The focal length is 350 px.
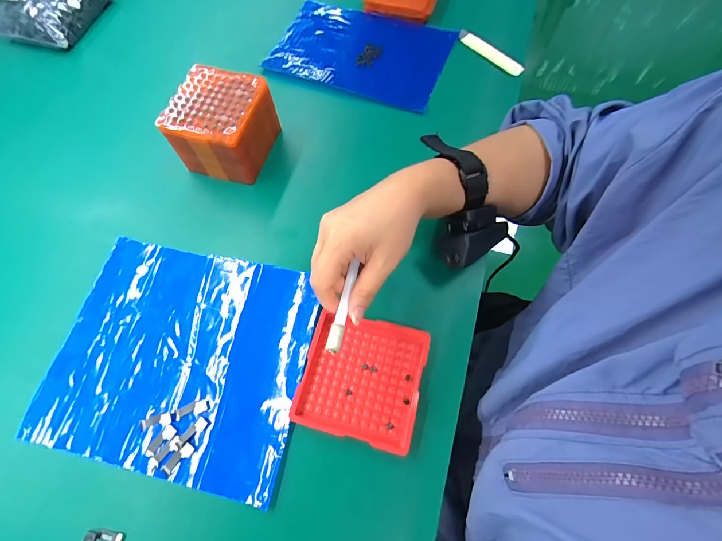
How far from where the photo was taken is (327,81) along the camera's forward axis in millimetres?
436

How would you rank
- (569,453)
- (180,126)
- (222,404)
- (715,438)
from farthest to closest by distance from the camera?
(180,126) > (222,404) > (569,453) > (715,438)

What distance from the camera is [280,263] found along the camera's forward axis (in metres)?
0.348

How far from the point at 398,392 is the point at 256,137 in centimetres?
28.8

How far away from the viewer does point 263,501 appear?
0.883 ft

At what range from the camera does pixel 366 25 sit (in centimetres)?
46.6

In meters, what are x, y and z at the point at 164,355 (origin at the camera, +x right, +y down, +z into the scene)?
(-0.180, 0.078, 0.319)

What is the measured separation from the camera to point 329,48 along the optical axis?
458mm

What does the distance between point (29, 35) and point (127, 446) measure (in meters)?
0.555

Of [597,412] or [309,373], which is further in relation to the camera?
[309,373]

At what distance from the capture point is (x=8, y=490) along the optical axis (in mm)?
282

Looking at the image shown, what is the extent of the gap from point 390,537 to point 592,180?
32.2cm

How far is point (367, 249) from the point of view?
10.05 inches

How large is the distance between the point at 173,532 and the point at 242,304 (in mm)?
184

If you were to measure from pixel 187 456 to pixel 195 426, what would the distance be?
0.075 ft

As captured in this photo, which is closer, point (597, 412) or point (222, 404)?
point (597, 412)

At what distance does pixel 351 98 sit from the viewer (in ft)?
1.388

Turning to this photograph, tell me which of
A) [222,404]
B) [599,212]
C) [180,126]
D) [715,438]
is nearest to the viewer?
[715,438]

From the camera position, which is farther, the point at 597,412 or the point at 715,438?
the point at 597,412

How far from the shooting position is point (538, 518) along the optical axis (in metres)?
0.208

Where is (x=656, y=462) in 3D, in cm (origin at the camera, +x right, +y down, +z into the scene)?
(15.6, 10.2, 18.3)

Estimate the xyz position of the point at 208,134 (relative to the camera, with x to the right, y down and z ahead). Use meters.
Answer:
(-0.145, -0.129, 0.331)

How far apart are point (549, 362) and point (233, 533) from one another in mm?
269
